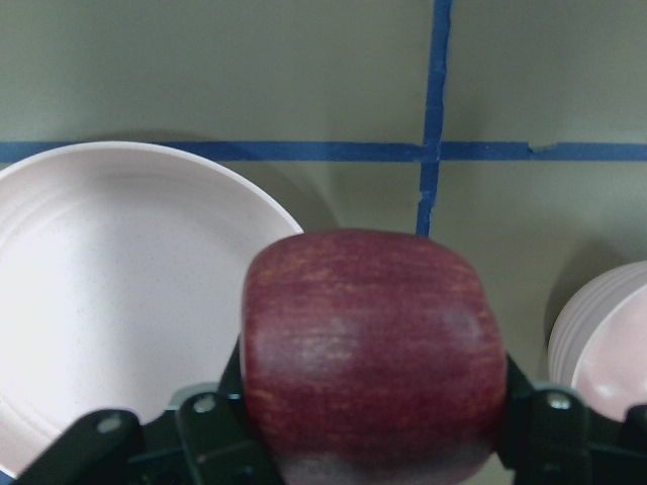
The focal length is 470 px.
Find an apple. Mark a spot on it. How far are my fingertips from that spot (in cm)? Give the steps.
Where the fingertips would meet: at (365, 355), depth ≈ 15.9 cm
Apple: at (374, 354), depth ≈ 10.6 cm
Forward = object depth − fingertip depth = 10.6 − 15.9 = -5.3 cm
Right of the fingertips ≈ -0.2 cm
Down from the fingertips ≈ -1.3 cm
Straight-line distance = √(forward² + right² + down²) = √((-5.3)² + (-0.2)² + (-1.3)²) = 5.5 cm
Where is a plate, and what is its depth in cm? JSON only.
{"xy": [131, 241], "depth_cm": 24.0}
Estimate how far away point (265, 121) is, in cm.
23.5
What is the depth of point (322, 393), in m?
0.103
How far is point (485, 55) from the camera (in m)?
0.240
